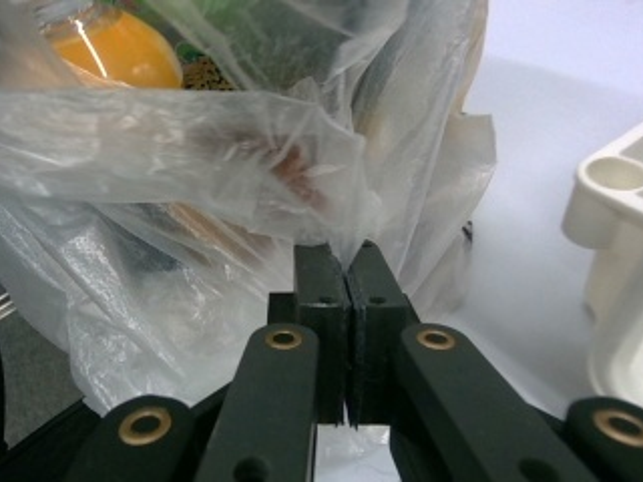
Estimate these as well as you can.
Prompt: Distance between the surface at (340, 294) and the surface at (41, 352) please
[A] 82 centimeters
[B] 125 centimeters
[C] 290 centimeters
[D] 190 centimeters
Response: B

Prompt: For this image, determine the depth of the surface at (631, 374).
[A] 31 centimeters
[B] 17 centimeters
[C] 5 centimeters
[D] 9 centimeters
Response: B

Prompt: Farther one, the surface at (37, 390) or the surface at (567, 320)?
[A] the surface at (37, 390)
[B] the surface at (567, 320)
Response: A

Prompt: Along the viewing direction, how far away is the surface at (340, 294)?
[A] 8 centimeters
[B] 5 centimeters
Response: A

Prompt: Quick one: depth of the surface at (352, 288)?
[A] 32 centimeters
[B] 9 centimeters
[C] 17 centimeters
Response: B

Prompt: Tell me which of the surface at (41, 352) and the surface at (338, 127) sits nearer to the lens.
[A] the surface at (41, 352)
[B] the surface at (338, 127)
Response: B

